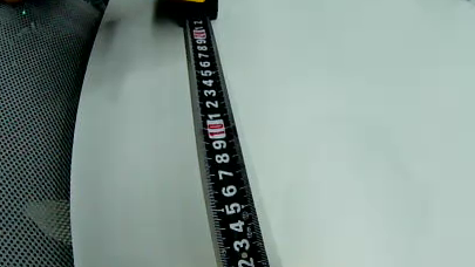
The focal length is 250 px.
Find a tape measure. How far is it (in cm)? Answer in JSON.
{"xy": [241, 247], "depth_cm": 11.3}
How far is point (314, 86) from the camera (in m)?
0.171
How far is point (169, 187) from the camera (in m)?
0.147
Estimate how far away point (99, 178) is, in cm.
15.1
